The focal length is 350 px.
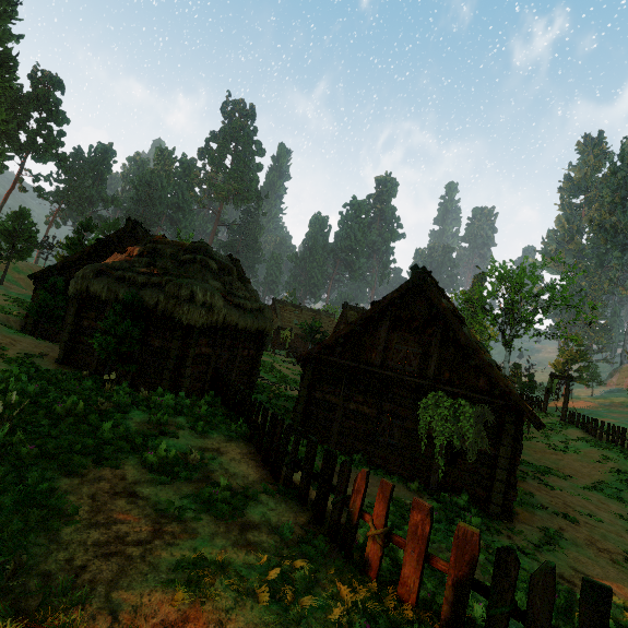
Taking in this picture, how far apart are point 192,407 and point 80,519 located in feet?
21.5

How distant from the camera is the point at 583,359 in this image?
6104 centimetres

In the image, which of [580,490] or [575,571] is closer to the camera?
[575,571]

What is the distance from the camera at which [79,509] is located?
16.4ft

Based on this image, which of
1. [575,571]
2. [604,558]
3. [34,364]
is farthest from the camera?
[34,364]

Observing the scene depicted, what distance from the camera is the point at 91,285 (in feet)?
45.1

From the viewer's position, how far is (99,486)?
566 cm

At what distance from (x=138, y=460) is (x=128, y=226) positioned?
689 inches

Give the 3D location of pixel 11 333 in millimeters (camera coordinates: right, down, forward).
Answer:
(-14401, 919, 16084)

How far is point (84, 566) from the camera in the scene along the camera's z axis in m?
4.05

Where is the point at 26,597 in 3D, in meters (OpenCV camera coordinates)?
(-2.92, 2.87, 3.52)

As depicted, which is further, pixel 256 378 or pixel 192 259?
pixel 256 378

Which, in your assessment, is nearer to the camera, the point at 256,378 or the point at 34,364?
the point at 34,364

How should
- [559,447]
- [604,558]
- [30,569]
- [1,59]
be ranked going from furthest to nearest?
[1,59]
[559,447]
[604,558]
[30,569]

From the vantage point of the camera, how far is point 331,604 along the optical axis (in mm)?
4288

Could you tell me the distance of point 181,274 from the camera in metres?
13.7

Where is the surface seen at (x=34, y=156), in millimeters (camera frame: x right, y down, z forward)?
(-43984, -24716, 52438)

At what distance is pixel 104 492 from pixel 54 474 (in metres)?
0.97

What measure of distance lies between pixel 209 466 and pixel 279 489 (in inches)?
60.7

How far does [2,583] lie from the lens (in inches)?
142

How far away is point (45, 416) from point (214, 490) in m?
4.72

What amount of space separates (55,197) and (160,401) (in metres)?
76.3

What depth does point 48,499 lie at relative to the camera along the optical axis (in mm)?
5053
